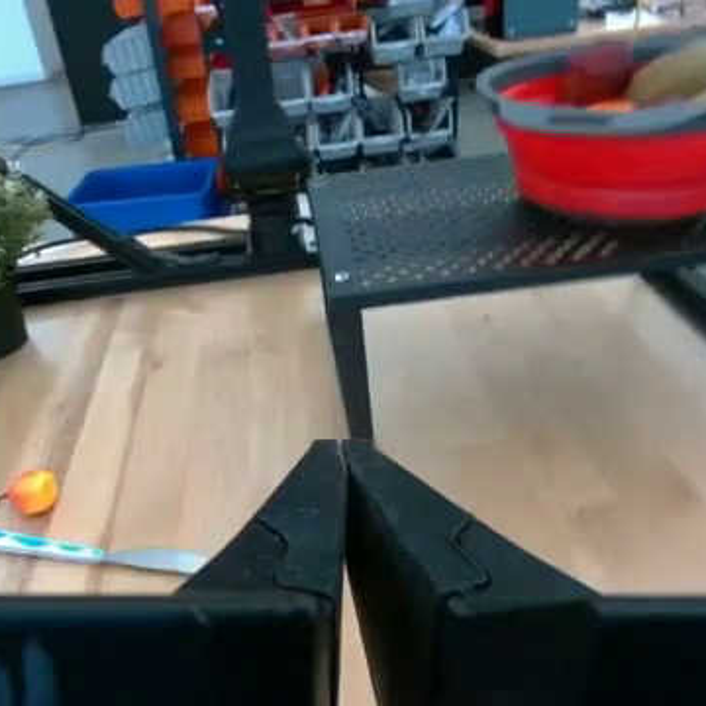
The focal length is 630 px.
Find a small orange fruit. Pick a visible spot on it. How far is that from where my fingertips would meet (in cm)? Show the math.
Where the fingertips would meet: pixel (337, 464), depth ≈ 10.9 cm
Small orange fruit: pixel (30, 493), depth ≈ 44.0 cm
Ahead = object depth − fingertip depth = 44.0 − 10.9 = 33.1 cm
Right of the fingertips ≈ -18.2 cm
Down from the fingertips ≈ 7.7 cm
Straight-line distance = √(ahead² + right² + down²) = √(33.1² + (-18.2)² + 7.7²) = 38.6 cm
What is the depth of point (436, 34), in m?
2.102
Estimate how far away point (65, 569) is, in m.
0.405
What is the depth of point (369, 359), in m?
0.553
